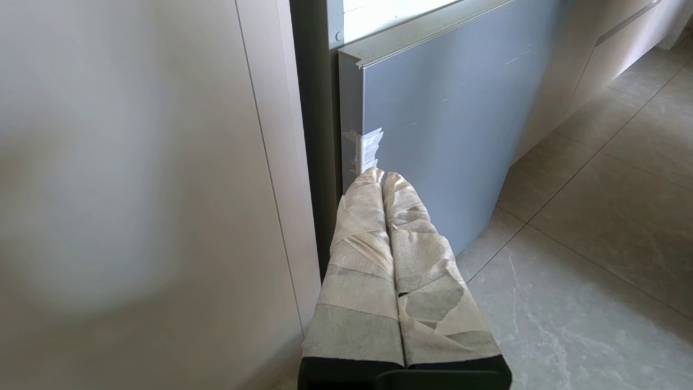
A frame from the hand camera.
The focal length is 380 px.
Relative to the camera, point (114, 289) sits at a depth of 47.6 centimetres.
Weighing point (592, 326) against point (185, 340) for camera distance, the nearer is point (185, 340).
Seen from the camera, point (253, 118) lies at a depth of 49.4 centimetres.
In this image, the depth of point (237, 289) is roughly 65.0 centimetres.
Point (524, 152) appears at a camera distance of 149.7 centimetres.
